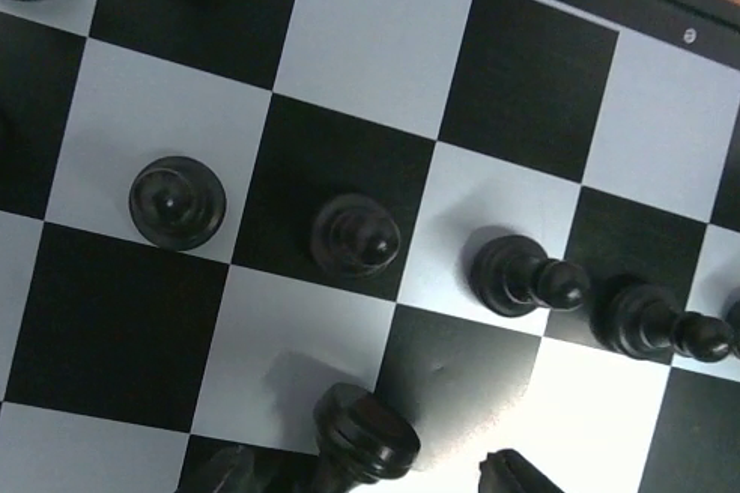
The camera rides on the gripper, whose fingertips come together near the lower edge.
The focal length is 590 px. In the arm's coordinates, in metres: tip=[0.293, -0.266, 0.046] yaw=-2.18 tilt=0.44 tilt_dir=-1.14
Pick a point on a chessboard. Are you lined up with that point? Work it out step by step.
Chessboard: pixel (454, 71)
Spot straight below the gripper: (370, 487)
Offset right in the image ≈ 0.021 m
Offset up in the image ≈ 0.072 m
Image right, in the arm's axes = (cos(yaw), sin(yaw)) = (cos(-2.18), sin(-2.18)) = (-0.572, -0.820)
Image up, in the arm's axes = (-sin(yaw), cos(yaw)) = (0.820, -0.572)
Move = offset right * image right + offset up * image up = 0.021 * (-0.572, -0.820) + 0.072 * (0.820, -0.572) = (0.047, -0.058) m
Goal = tip + move = (0.293, -0.266) + (0.047, -0.058) = (0.340, -0.324) m
Length of the move = sqrt(0.047^2 + (-0.058)^2) = 0.075 m
Lined up (within 0.02 m)? 0.075 >= 0.02, so no
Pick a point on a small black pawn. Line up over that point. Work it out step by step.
Small black pawn: pixel (178, 199)
Spot straight below the gripper: (370, 487)
Offset right in the image ≈ -0.028 m
Offset up in the image ≈ 0.046 m
Image right, in the arm's axes = (cos(yaw), sin(yaw)) = (cos(-2.18), sin(-2.18)) = (-0.572, -0.820)
Image up, in the arm's axes = (-sin(yaw), cos(yaw)) = (0.820, -0.572)
Move = offset right * image right + offset up * image up = -0.028 * (-0.572, -0.820) + 0.046 * (0.820, -0.572) = (0.054, -0.003) m
Goal = tip + move = (0.293, -0.266) + (0.054, -0.003) = (0.347, -0.269) m
Length of the move = sqrt(0.054^2 + (-0.003)^2) = 0.054 m
Lined up already (within 0.02 m)? 0.054 >= 0.02, so no
